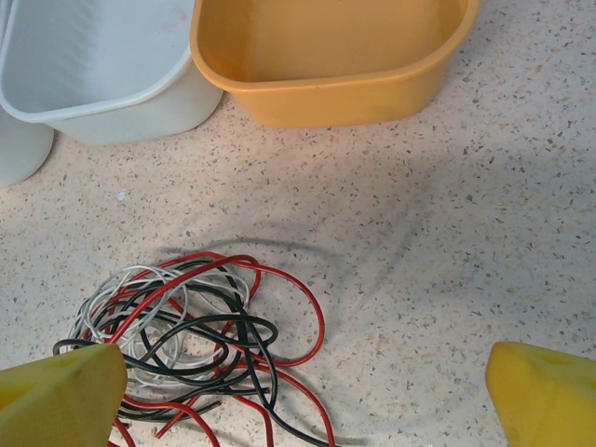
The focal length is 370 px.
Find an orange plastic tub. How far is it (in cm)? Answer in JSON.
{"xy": [303, 62], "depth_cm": 27.3}
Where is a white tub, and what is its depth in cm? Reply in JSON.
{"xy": [102, 70], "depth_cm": 32.6}
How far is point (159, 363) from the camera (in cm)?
22.7
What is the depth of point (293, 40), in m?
0.28
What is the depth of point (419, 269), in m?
0.22
